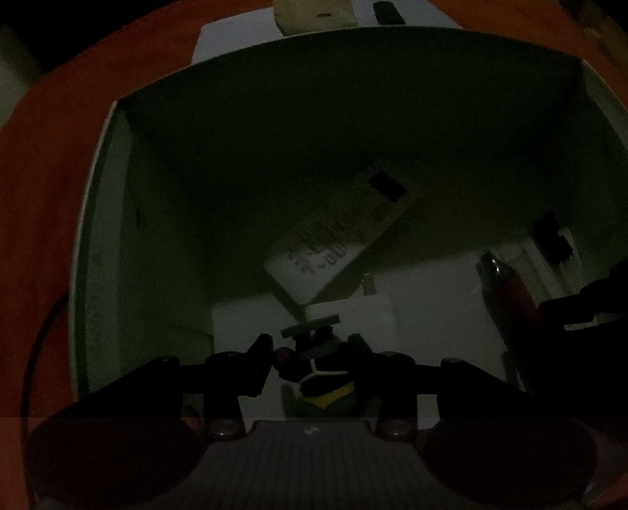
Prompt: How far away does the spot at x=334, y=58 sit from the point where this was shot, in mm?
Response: It's 134 millimeters away.

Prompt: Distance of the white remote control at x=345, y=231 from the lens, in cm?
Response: It's about 20.8 centimeters away.

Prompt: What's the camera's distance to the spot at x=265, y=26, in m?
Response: 0.280 meters or so.

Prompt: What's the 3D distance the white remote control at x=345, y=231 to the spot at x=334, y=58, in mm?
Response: approx 119 millimeters

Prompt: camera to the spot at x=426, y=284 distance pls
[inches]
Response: I'd estimate 8.4 inches.

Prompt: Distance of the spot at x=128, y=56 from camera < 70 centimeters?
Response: yes

